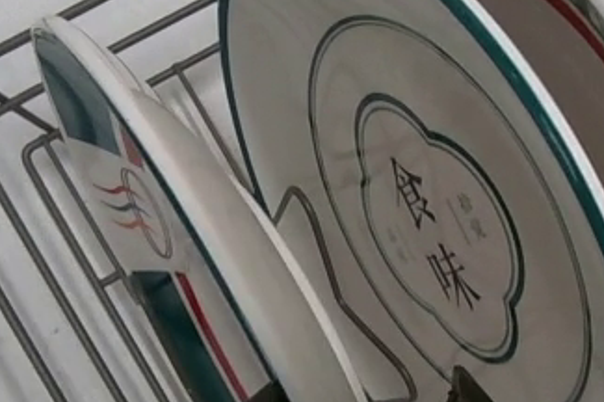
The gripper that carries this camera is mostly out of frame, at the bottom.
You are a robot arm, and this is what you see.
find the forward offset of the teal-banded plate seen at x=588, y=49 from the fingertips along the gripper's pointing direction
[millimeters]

56 mm

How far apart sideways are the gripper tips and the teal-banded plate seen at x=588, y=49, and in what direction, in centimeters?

right: 4 cm

